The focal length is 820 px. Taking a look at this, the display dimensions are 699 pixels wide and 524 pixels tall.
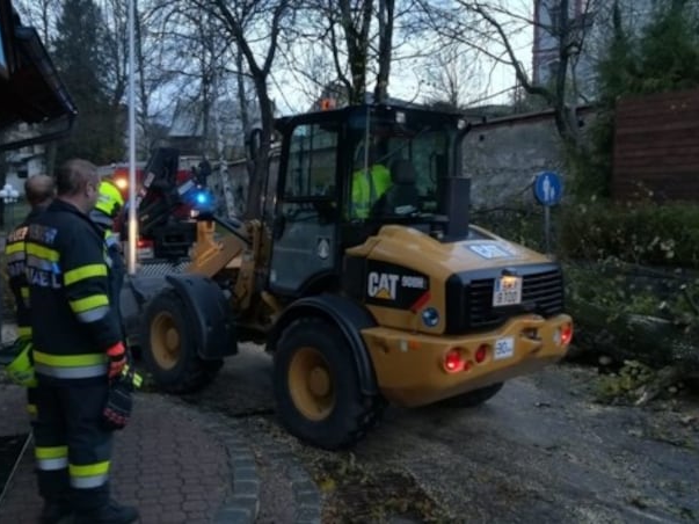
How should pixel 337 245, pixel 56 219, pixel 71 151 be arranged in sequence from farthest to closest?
pixel 71 151 → pixel 337 245 → pixel 56 219

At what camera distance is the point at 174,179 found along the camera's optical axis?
35.9 ft

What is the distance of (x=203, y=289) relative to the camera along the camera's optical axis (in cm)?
684

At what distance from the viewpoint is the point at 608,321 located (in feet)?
26.6

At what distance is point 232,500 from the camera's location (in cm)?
448

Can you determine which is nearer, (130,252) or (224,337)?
(224,337)

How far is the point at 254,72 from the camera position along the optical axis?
60.4 ft

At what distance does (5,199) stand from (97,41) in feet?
27.2

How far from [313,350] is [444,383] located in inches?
44.3

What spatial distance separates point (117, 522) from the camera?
155 inches

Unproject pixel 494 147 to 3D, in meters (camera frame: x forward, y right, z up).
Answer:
(14.83, 2.63, 2.07)

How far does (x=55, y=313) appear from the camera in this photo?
3780 mm

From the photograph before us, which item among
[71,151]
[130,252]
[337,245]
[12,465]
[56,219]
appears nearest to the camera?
[56,219]

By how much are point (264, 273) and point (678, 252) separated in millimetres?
5076

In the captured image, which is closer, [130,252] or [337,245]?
[337,245]

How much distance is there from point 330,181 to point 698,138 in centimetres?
672

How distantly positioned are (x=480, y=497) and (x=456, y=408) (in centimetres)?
183

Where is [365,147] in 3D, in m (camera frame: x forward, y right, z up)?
(5.81, 0.12, 0.81)

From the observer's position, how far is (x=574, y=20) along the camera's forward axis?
47.6 feet

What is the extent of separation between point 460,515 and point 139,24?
1720 centimetres

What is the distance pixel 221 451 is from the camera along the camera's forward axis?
17.4ft

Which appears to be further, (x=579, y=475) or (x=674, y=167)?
(x=674, y=167)

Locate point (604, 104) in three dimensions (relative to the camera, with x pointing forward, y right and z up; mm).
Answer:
(12532, 3912, 2410)
